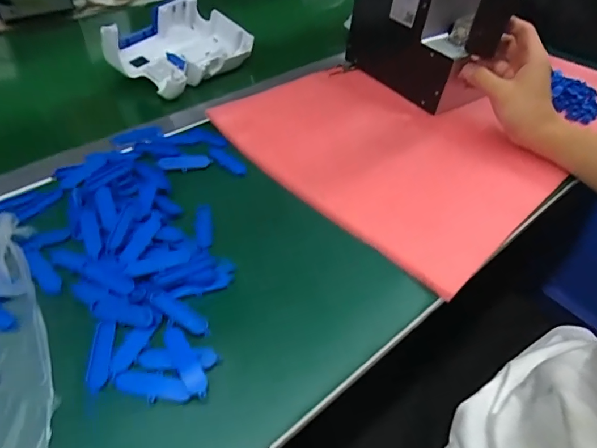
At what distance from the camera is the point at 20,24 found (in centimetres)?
67.1

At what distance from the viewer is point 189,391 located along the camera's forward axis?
0.278m

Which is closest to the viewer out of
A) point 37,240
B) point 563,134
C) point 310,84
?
point 37,240

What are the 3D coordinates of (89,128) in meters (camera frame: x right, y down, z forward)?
(-0.506, -0.231, 0.968)

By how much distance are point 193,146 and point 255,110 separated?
9.2 cm

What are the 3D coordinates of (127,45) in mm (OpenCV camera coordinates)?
(-249, -260, 586)

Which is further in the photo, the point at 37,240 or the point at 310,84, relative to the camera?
the point at 310,84

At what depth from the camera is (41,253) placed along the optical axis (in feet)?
1.141

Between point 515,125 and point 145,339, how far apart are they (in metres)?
0.437

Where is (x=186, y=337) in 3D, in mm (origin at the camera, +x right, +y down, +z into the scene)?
(-84, 85, 303)

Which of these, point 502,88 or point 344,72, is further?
point 344,72

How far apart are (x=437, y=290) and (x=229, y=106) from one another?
12.84 inches

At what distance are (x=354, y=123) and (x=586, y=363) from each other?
13.57 inches

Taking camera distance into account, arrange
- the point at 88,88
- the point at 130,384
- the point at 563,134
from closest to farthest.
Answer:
the point at 130,384, the point at 563,134, the point at 88,88

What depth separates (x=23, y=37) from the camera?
27.71 inches

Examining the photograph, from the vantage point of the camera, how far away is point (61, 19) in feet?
2.240

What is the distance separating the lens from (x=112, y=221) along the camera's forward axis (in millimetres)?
371

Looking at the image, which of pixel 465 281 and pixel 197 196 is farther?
pixel 197 196

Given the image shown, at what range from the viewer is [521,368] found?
1.421 feet

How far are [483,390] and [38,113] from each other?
3.192 feet

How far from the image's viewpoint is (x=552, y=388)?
0.351 metres

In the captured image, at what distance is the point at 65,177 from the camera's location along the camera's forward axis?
0.420 meters

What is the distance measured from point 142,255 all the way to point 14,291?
0.095 metres
